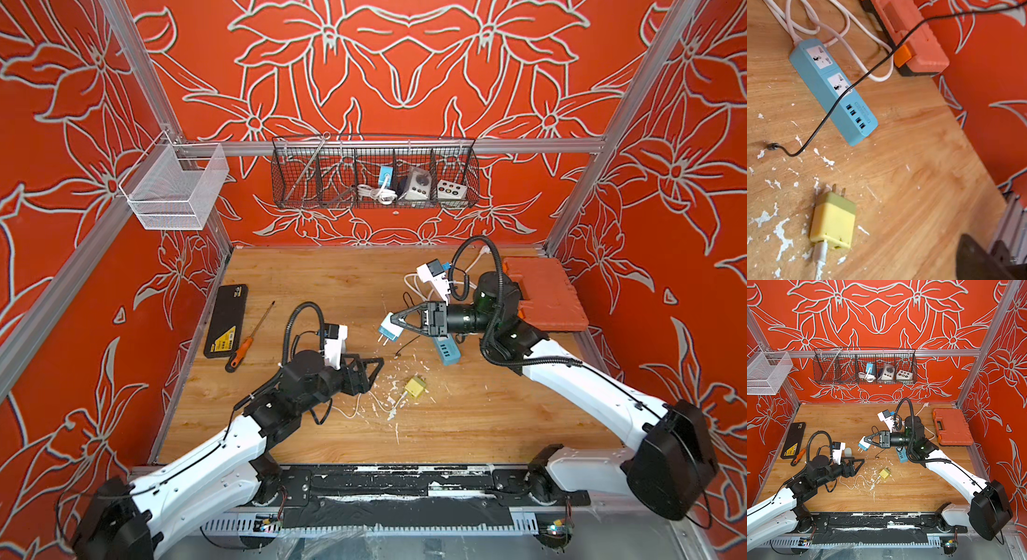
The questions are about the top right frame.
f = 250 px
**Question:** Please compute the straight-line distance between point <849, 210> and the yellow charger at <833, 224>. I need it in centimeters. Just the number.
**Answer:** 2.5

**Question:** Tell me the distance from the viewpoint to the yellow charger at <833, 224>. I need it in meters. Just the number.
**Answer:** 0.266

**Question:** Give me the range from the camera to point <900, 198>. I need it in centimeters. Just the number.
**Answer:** 40.0

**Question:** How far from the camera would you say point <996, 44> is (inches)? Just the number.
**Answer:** 26.8

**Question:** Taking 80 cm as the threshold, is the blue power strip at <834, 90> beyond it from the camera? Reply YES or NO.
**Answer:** NO

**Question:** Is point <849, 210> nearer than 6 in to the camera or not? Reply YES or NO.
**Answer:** NO

